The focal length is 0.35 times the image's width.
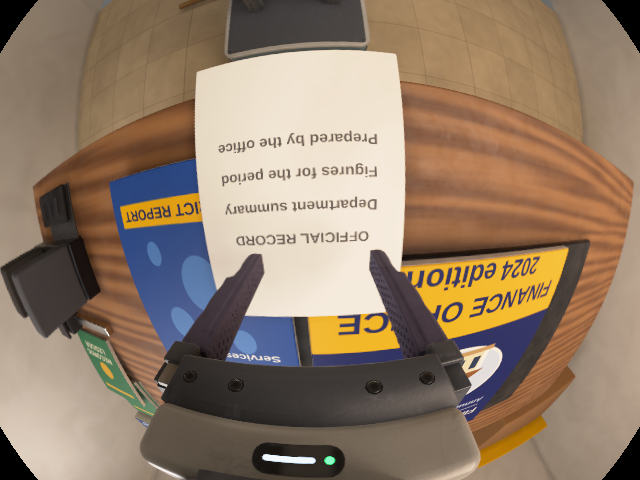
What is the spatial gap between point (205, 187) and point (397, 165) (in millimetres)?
202

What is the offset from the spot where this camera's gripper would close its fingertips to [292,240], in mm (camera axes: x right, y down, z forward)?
(-25, -16, 63)

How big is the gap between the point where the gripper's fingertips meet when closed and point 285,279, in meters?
0.089

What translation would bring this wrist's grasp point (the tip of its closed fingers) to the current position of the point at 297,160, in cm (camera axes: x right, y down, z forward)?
(-1.9, -9.4, 3.9)

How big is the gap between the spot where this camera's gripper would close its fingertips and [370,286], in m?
0.106

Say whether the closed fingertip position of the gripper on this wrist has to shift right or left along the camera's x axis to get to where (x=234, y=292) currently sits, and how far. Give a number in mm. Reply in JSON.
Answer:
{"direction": "left", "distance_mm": 44}

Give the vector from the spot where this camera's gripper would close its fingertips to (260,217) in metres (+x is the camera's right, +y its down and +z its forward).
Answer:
(-0.058, -0.040, 0.056)

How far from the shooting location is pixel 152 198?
8.69 inches

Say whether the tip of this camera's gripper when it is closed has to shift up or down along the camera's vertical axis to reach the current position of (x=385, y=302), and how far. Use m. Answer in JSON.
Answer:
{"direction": "down", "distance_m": 0.019}

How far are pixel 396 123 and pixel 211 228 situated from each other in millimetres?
225

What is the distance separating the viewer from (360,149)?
20.3 cm

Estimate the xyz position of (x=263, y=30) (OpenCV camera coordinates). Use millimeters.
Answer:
(-212, -786, 556)

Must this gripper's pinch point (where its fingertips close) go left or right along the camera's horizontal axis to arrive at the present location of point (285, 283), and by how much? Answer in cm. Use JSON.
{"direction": "left", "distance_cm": 3.6}

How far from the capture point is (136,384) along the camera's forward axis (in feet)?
1.376

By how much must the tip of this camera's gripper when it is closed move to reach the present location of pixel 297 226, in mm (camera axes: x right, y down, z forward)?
(-20, -30, 59)

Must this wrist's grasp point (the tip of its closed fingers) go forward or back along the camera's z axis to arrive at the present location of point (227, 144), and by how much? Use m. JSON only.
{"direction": "forward", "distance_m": 0.033}

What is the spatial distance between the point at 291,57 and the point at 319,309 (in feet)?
0.925

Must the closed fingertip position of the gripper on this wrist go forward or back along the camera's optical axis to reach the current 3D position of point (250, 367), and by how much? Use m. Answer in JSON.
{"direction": "back", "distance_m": 0.112}

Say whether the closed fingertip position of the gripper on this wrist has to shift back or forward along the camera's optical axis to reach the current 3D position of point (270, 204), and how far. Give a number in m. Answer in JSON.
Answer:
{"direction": "forward", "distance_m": 0.052}

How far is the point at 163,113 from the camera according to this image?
214mm
